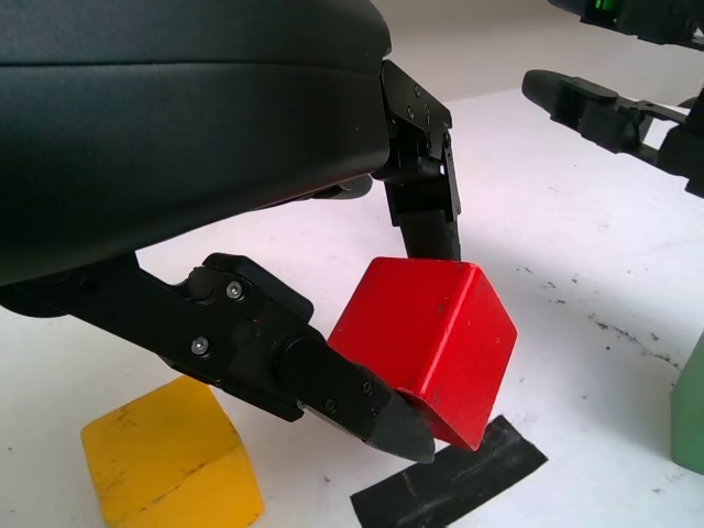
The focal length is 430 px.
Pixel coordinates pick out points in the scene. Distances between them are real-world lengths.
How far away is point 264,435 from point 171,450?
67 millimetres

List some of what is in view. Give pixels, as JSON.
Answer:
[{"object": "block", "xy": [429, 341]}]

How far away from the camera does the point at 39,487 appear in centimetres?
18.5

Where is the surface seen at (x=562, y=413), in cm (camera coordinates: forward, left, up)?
(21.8, -10.8, -7.8)

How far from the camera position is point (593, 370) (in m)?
0.24

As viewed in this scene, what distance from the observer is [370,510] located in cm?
17.8

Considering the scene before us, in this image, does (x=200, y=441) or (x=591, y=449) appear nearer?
(x=200, y=441)

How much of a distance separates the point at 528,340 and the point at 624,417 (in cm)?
6.0

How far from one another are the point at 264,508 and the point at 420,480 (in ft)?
0.22

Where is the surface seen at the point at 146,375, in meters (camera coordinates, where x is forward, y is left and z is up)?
(0.229, 0.109, -0.062)

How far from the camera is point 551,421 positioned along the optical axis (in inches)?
8.42

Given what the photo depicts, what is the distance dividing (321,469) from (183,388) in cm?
7.4

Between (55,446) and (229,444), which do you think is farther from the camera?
(55,446)

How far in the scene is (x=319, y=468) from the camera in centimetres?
19.1

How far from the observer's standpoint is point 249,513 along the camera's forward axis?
0.543 ft

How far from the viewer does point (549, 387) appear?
230mm

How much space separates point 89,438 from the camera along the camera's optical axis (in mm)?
145
